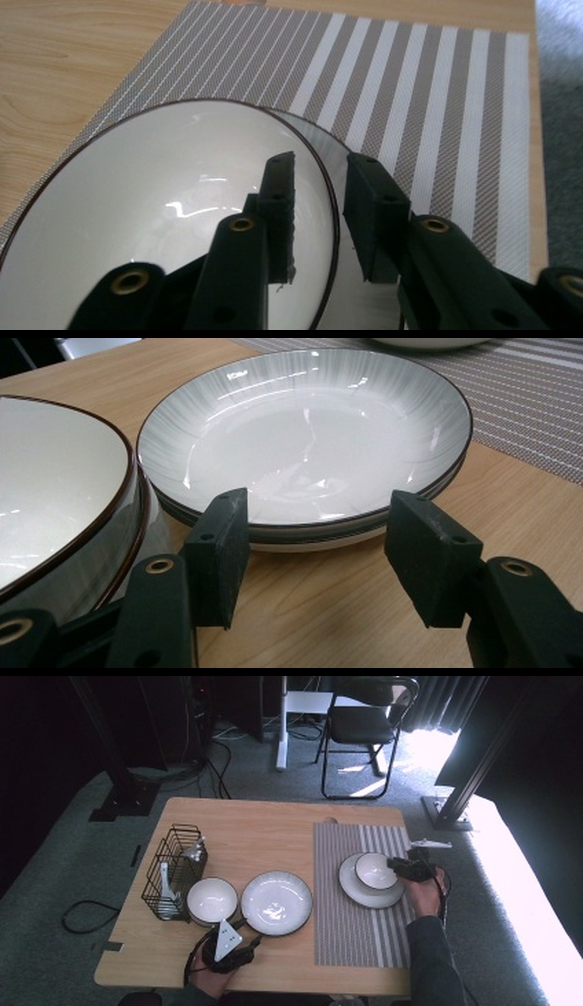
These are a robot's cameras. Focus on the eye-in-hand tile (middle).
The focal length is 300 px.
Q1. Using depth, how far is the stacked shallow plates seen at (310,434) from the counter seen at (330,612)? Use a full sentence.
A1. distance from the stacked shallow plates seen at (310,434) to the counter seen at (330,612) is roughly 11.9 centimetres

Q2. Using depth, how far is the spot at (167,358) from the spot at (487,525)? Use a full sentence.
A2. distance from the spot at (167,358) to the spot at (487,525) is roughly 39.1 centimetres

Q3. Using depth, how far is the spot at (265,476) from the spot at (197,513)? Use a full sentence.
A3. distance from the spot at (265,476) to the spot at (197,513) is roughly 7.1 centimetres

Q4. Using depth, how far is the spot at (223,495) from the spot at (424,456)? Use a full sentence.
A4. distance from the spot at (223,495) to the spot at (424,456) is roughly 12.1 centimetres

Q5. Hey, which is nearer the camera, the stacked shallow plates seen at (310,434) or the spot at (197,513)? Use a full sentence.
A5. For the stacked shallow plates seen at (310,434) versus the spot at (197,513), closer to the camera is the spot at (197,513).

